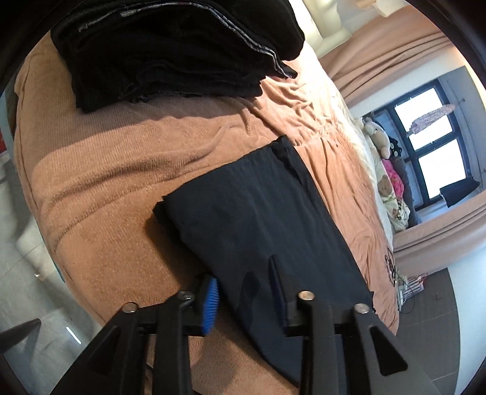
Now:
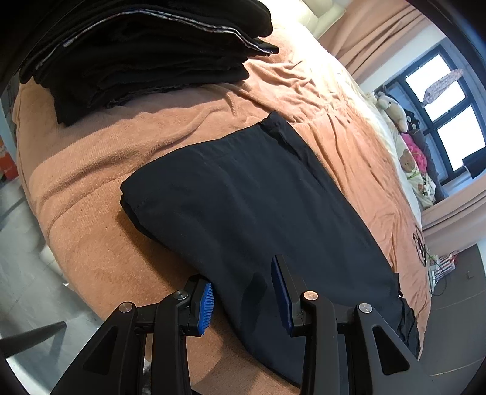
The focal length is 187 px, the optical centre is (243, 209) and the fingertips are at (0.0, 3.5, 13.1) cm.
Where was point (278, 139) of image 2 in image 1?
[285, 163]
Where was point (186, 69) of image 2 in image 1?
[215, 80]
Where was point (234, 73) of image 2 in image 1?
[249, 89]
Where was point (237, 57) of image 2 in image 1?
[259, 75]
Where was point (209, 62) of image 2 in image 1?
[236, 76]
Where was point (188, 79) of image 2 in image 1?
[212, 89]
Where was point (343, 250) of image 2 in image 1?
[331, 268]
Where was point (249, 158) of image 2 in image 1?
[263, 180]
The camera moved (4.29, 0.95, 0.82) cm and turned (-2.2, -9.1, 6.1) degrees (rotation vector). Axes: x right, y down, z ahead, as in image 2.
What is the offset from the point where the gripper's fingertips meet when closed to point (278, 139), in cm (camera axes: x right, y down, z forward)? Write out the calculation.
In image 1: (285, 163)
Lens distortion: small
Corrected for the turn = (285, 163) rotated by (2.2, 9.1, -6.1) degrees = (312, 147)
Disparity in x = 312 − 278 = 34 px
Pixels from centre = 312 − 243 = 69 px
Depth = (focal length × move right − pixels from centre × move ahead) / disparity = (187 × 4.29 − 69 × 0.82) / 34 = (802.23 − 56.58) / 34 = 745.65 / 34 = 21.9 cm
Right of the camera ≈ 4.3 cm
Down from the camera ≈ -8.7 cm
From the fingertips = (right, down, depth) − fingertips = (4.3, -8.7, 21.9) − (0.0, 3.5, 13.1) = (4.3, -12.2, 8.8) cm
Would closing now pinch that exact spot? no
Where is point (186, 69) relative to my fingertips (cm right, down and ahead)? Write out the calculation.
In image 1: (215, 80)
Lens distortion: too large to triangulate
Estimated depth ≈ 14.9 cm
Right of the camera ≈ -6.0 cm
Down from the camera ≈ -14.7 cm
From the fingertips = (right, down, depth) − fingertips = (-6.0, -14.7, 14.9) − (0.0, 3.5, 13.1) = (-6.0, -18.2, 1.8) cm
Would closing now pinch that exact spot? no
